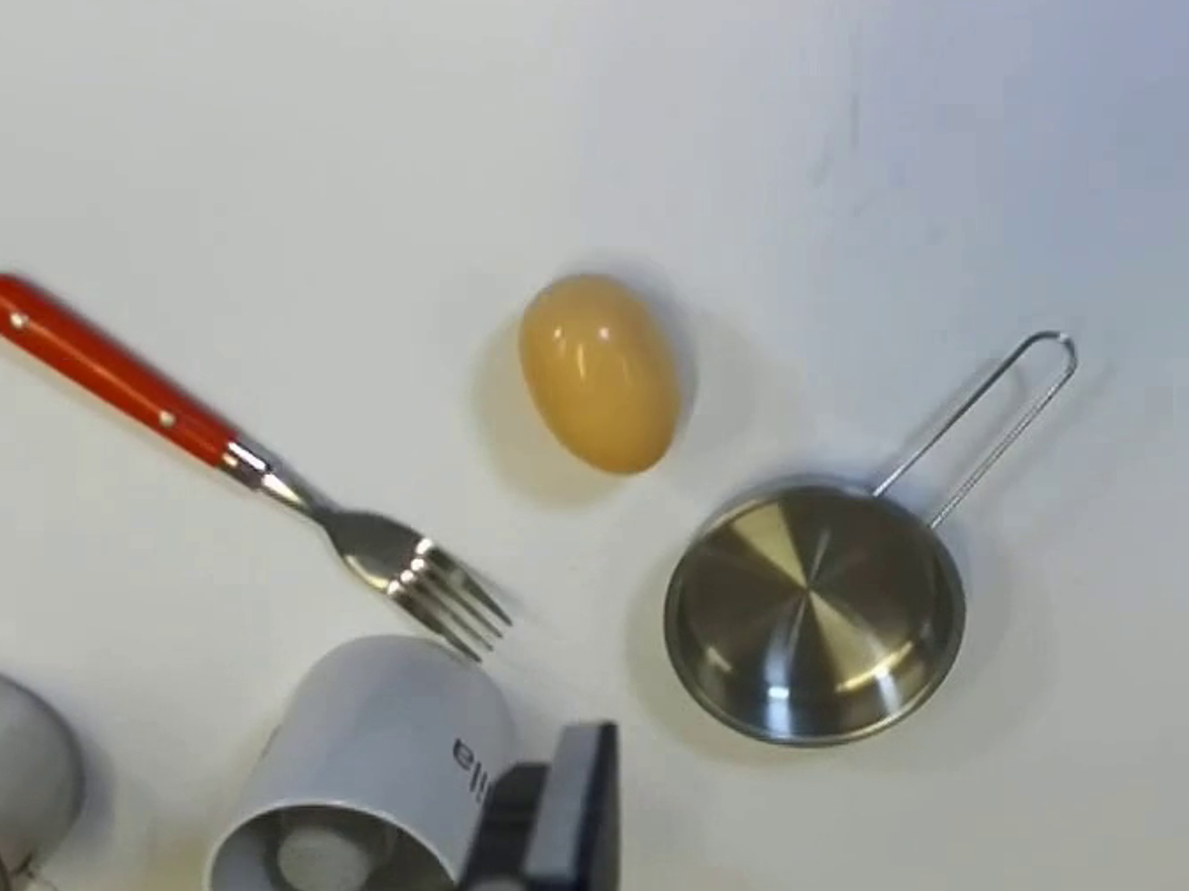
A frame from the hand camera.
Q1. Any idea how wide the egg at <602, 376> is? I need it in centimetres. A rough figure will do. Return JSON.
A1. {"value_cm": 4}

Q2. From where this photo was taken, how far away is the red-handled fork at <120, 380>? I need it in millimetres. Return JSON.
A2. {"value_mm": 405}

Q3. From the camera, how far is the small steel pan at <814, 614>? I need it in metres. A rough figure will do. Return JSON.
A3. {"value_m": 0.43}

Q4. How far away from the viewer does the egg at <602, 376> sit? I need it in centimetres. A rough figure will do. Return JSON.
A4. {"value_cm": 38}

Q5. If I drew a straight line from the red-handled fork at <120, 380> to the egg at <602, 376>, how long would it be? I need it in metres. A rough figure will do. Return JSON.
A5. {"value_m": 0.16}

